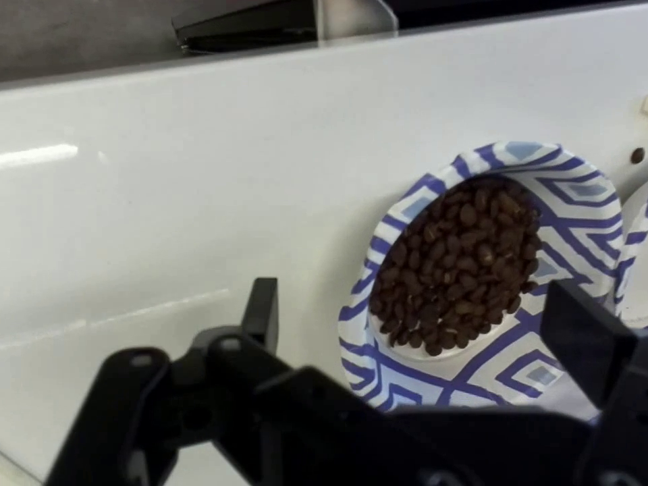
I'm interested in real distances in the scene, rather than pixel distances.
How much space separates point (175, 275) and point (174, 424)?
104 millimetres

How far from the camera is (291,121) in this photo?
0.200 meters

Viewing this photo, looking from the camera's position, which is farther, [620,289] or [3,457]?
[620,289]

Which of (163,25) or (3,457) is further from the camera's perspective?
(163,25)

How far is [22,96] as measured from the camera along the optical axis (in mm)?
164

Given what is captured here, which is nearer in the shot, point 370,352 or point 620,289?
point 370,352

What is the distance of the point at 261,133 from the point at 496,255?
0.431ft

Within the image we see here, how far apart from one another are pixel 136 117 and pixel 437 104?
5.00 inches

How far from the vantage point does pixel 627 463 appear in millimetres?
73

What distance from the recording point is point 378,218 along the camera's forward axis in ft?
0.758

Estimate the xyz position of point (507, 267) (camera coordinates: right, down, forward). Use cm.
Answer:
(9.4, 1.3, 25.3)

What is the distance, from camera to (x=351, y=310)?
7.71 inches

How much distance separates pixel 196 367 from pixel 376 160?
0.448 feet

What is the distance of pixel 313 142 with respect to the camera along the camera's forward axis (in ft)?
0.679

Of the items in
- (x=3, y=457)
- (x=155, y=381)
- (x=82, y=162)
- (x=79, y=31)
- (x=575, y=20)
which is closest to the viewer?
(x=155, y=381)

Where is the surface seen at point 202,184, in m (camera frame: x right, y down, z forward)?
(-0.048, -0.023, 0.196)

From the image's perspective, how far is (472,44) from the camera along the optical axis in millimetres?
217

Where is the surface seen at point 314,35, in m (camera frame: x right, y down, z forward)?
(-0.005, -0.103, 0.245)

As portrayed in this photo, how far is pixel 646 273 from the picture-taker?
1.031 feet

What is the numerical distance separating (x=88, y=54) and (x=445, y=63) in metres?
0.862

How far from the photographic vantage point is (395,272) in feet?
0.765

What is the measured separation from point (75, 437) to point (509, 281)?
0.734ft

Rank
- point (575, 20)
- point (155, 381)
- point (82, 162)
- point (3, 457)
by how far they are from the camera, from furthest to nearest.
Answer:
1. point (575, 20)
2. point (3, 457)
3. point (82, 162)
4. point (155, 381)
